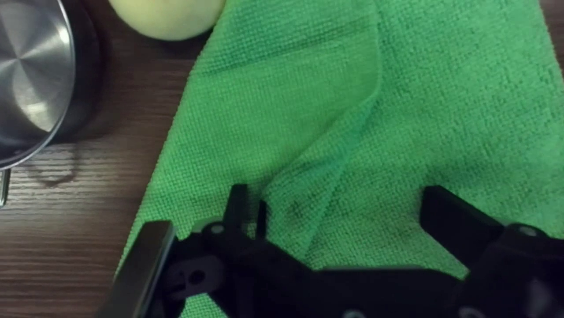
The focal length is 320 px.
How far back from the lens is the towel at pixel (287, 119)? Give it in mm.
156 mm.
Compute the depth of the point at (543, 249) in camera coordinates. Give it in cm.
10.0 cm.
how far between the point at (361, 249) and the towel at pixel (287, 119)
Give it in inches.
2.8 in.
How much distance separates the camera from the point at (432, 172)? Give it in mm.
152 mm.
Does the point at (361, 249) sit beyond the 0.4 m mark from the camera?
No.
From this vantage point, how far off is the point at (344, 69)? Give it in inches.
6.1 in.
